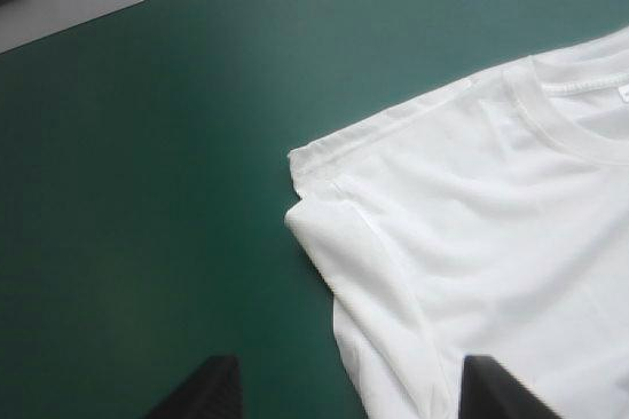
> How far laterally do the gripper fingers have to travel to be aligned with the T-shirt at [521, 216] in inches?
5.0 to the right
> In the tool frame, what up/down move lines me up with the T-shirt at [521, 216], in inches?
2.1 down
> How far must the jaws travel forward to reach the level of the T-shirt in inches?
11.3
